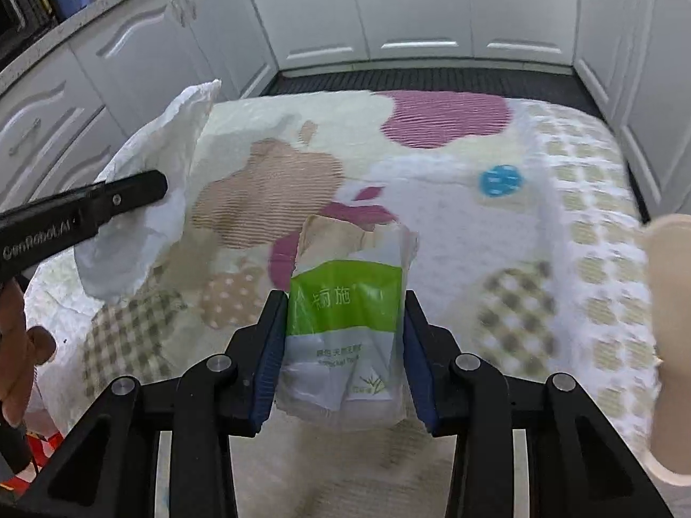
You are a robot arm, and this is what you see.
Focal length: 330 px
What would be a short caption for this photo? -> Gripper around a packet on a patterned cloth
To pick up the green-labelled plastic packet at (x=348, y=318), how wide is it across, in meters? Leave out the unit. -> 0.038
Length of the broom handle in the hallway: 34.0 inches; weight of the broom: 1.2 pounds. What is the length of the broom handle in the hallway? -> 34.0 inches
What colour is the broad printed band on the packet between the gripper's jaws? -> The band is bright green.
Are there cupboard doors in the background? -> Yes
